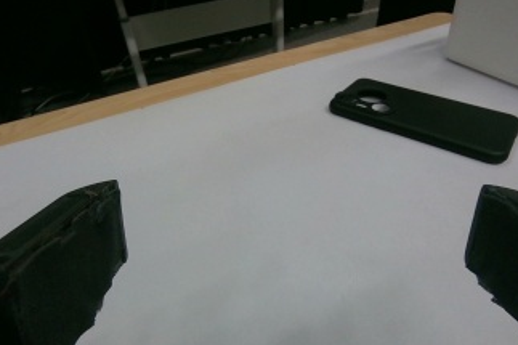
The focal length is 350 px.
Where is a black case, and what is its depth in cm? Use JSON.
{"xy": [425, 117], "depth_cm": 32.3}
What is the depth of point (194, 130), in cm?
34.4
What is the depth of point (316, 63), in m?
0.453
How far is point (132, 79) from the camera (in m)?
1.847
